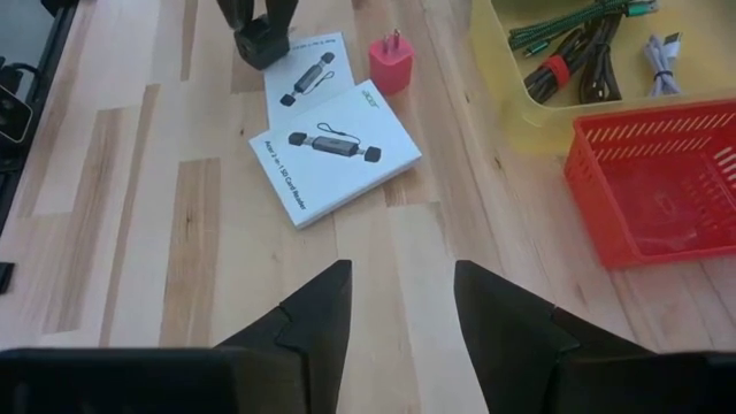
1. To drag the boxes at [334, 150] across to the pink-red cube at [392, 67], does it go up or down in the image?
up
2. Is the 70 millimetres opening of the gripper too small for the pink-red cube at [392, 67]?
nope
